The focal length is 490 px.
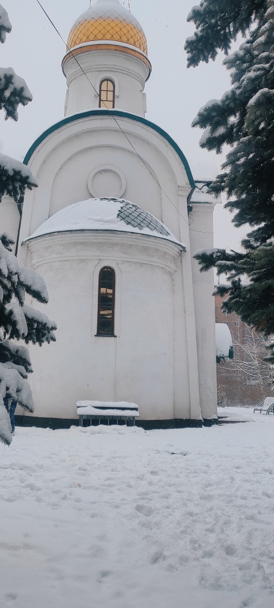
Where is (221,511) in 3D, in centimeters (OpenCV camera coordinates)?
(87, 214, 523)

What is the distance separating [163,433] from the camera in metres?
11.1

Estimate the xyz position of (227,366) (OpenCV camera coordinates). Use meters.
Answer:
(6.28, 4.31, 34.70)

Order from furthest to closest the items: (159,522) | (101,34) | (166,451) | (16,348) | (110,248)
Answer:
1. (101,34)
2. (110,248)
3. (166,451)
4. (159,522)
5. (16,348)

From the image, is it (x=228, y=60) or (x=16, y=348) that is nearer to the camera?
(x=16, y=348)

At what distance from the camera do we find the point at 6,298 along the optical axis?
3628 millimetres

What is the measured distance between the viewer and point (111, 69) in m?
15.9

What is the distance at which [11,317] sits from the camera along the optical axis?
354cm

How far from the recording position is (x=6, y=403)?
132 inches

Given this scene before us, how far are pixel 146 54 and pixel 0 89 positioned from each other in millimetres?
14798

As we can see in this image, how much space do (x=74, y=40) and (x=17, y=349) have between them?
15.6 metres

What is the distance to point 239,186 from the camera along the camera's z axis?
14.4 ft

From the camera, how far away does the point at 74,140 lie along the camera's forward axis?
1373cm

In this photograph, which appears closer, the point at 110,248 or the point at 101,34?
the point at 110,248

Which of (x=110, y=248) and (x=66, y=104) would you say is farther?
(x=66, y=104)

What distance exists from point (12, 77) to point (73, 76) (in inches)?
566

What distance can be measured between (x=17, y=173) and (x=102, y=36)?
14561 mm

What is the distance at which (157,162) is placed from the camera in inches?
554

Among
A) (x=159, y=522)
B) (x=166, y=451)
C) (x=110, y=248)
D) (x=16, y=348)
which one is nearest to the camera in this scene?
(x=16, y=348)

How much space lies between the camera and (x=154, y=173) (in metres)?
14.0

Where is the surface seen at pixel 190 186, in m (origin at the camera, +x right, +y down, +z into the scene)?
(1.52, -3.36, 13.89)

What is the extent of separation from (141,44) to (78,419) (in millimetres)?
12678

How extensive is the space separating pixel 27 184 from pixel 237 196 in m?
1.93
